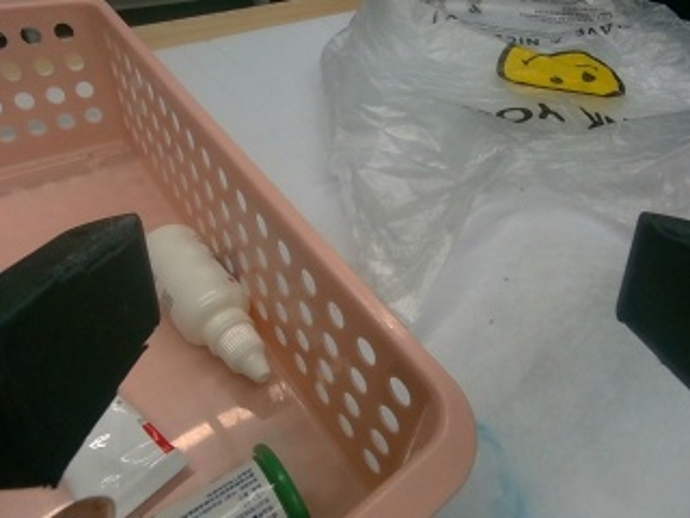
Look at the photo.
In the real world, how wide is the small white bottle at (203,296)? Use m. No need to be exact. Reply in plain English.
Side to side, the width of the small white bottle at (203,296) is about 0.03 metres.
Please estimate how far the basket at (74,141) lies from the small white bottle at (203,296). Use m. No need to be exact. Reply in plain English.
Straight-line distance, the basket at (74,141) to the small white bottle at (203,296): 0.16 metres.
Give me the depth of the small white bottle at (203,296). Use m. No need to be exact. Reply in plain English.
The camera is separated from the small white bottle at (203,296) by 0.19 metres.
